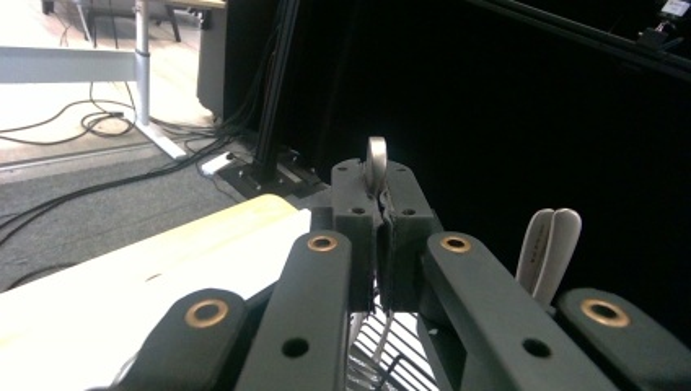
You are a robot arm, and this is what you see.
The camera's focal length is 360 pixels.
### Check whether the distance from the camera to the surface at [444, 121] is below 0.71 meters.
no

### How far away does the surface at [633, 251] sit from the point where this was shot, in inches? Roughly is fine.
37 inches

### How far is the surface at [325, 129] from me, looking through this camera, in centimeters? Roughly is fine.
157 centimeters

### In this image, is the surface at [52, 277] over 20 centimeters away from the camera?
yes

